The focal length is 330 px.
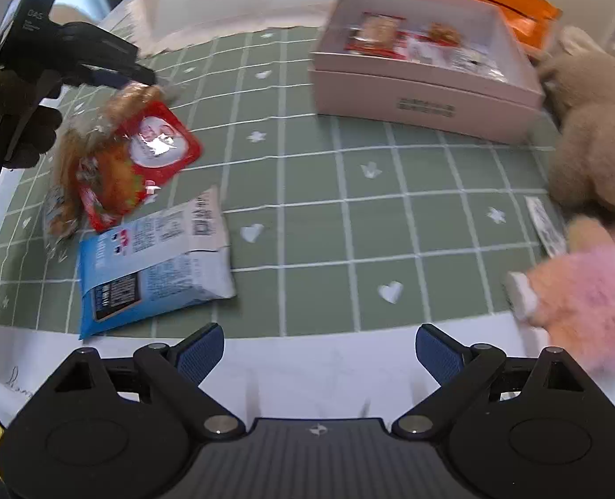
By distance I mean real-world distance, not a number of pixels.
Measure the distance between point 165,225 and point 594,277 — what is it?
0.995 feet

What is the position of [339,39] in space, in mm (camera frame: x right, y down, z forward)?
(33, -227, 303)

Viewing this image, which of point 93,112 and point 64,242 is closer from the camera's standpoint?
point 64,242

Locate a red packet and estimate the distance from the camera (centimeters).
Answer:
(147, 159), 27.1 centimeters

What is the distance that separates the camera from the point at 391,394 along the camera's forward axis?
0.604 feet

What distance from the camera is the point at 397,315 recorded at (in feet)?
0.673

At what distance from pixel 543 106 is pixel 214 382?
0.414m

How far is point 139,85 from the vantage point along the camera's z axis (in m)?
0.301

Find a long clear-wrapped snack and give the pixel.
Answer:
(61, 199)

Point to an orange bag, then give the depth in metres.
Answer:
(510, 5), 0.273 metres

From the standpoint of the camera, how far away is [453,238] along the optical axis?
22.3 cm

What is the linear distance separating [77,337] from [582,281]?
37.6cm

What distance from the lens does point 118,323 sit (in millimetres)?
213

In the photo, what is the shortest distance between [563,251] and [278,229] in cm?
21.5

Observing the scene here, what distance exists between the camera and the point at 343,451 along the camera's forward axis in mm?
49

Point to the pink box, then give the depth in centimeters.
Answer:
(421, 98), 23.9 centimeters

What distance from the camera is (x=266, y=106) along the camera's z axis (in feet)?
0.987

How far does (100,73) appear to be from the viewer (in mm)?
273

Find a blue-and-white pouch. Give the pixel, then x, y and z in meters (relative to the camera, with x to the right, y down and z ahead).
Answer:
(156, 261), at (-0.110, 0.009, 0.223)

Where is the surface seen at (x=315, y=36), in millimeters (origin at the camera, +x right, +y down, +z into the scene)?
(8, -269, 354)

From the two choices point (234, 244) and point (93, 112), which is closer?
point (234, 244)

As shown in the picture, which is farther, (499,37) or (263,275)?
(499,37)
